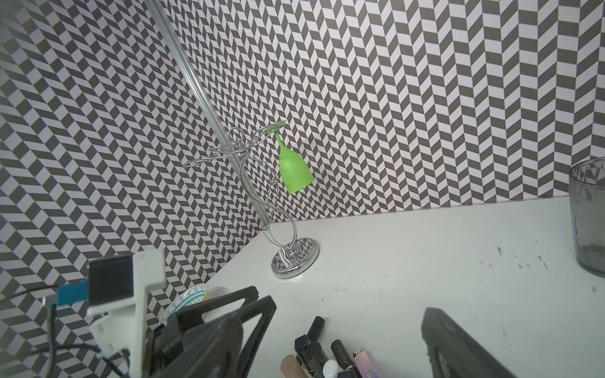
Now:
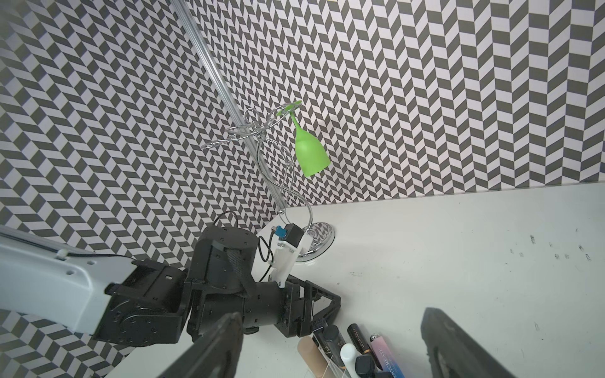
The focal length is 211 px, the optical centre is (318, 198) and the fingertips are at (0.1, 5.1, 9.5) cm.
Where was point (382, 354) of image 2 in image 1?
[365, 369]
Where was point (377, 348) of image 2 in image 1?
[360, 363]
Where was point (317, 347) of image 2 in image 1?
[301, 366]
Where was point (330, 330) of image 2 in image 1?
[312, 348]
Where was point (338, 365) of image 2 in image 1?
out of view
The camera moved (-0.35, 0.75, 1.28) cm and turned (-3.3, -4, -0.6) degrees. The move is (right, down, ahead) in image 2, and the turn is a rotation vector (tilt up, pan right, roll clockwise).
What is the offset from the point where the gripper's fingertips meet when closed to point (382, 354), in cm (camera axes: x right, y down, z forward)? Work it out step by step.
Same point in image 1: (365, 369)
Lens distortion: small
Corrected for the turn = (365, 369) rotated by (3.3, 4, 0.6) degrees = (377, 353)
Shift in x = 377 - 382 = -5 px, too small to triangulate
Depth by eye ≈ 29.2 cm
Right of the camera ≈ 8.7 cm
Down from the camera ≈ 20.2 cm
Offset = (right, down, depth) - fingertips = (8.7, 20.2, 29.2) - (0.1, 5.1, 9.5) = (8.6, 15.1, 19.7) cm
Between the fingers? no
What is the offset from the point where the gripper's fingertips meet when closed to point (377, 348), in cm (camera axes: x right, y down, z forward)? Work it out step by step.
Same point in image 1: (360, 363)
Lens distortion: small
Corrected for the turn = (360, 363) rotated by (3.3, 4, 0.6) degrees = (372, 347)
Shift in x = 372 - 377 = -5 px, too small to triangulate
Depth by eye ≈ 30.0 cm
Right of the camera ≈ 8.2 cm
Down from the camera ≈ 19.9 cm
Offset = (right, down, depth) - fingertips = (8.2, 19.9, 30.0) - (0.1, 5.1, 9.5) = (8.1, 14.8, 20.5) cm
Between the fingers? no
